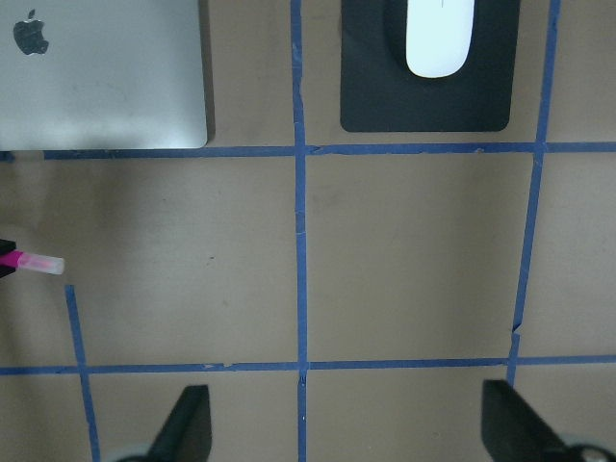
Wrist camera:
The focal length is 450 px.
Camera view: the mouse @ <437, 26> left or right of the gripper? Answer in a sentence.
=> Compared with the jaws, the mouse @ <437, 26> is off to the right.
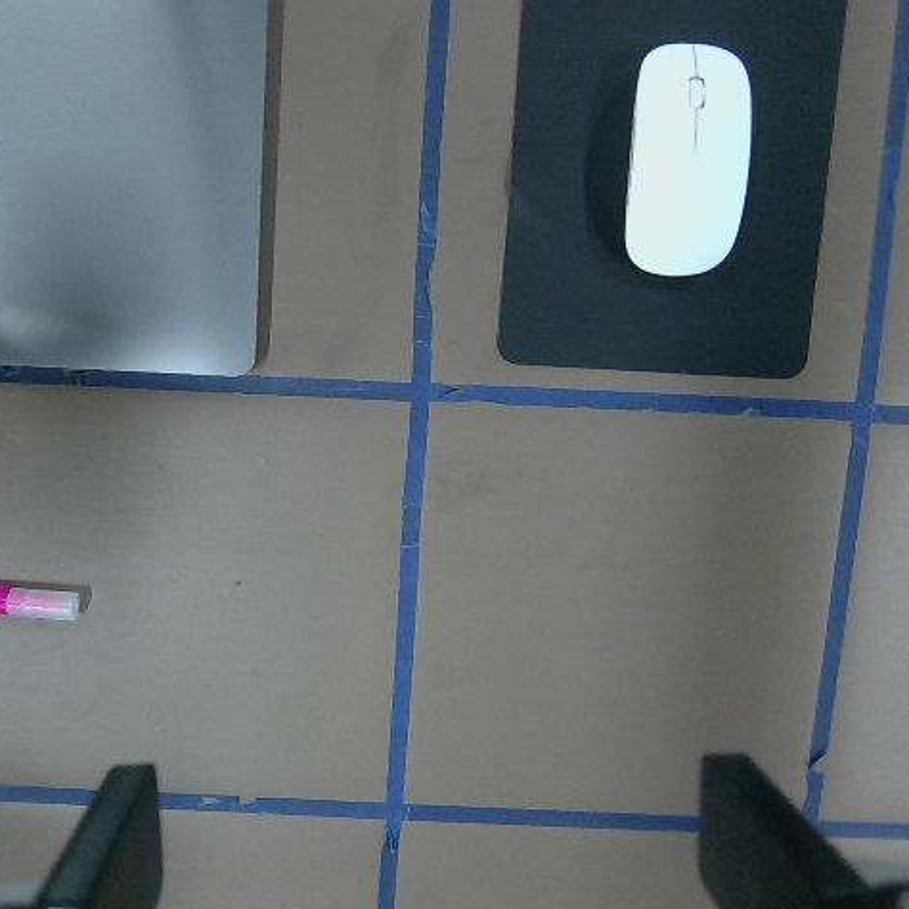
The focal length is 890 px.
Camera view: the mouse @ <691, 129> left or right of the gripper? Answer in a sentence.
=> Compared with the jaws, the mouse @ <691, 129> is off to the right.
